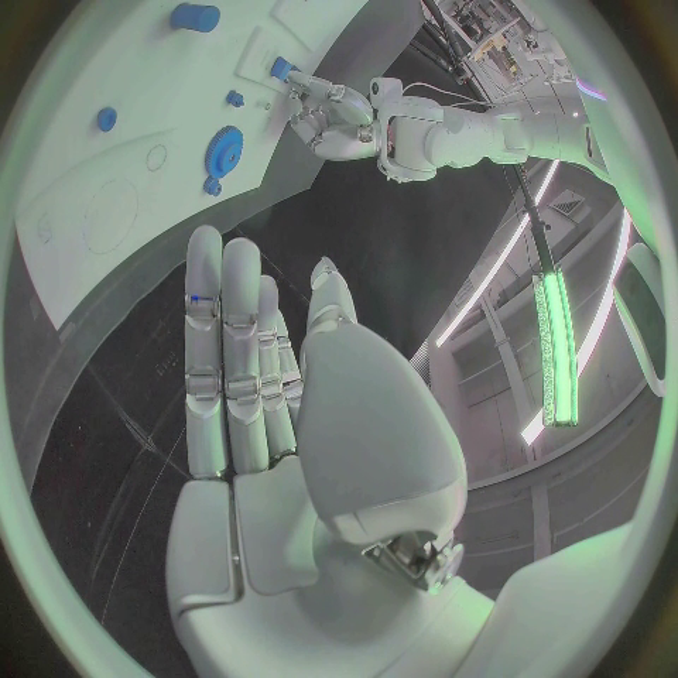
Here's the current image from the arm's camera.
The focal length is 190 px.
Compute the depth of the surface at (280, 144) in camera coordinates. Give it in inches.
11.8in
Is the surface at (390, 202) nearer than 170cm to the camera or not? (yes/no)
Yes
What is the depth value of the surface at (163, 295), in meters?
0.585m
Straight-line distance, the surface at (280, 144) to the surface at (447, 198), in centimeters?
93.1cm
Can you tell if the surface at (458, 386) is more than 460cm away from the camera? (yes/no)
No
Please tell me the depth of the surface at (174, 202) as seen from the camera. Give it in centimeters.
16.5cm
